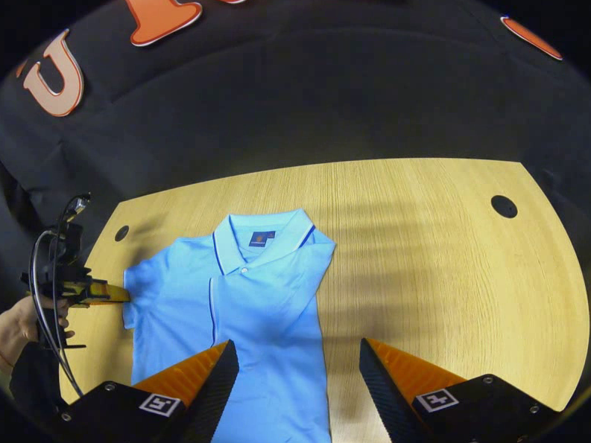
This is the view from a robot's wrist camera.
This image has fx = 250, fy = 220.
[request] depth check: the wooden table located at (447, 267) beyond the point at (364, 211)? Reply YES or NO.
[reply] NO
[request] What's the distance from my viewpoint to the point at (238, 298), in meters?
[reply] 0.309
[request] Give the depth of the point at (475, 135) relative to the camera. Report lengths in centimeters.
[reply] 32.6
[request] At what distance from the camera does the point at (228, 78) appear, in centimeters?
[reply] 28.3
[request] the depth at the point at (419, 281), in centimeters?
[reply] 26.8
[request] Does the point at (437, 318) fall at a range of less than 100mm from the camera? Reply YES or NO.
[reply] NO
